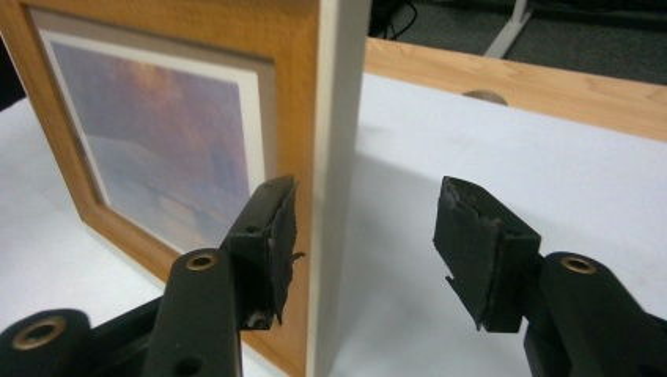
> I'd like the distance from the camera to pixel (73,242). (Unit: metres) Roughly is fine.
0.29
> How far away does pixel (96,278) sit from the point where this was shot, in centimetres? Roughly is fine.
27
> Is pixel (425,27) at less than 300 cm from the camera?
Yes
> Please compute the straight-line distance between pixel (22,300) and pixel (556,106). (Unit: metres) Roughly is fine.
0.49
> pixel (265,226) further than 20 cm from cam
No
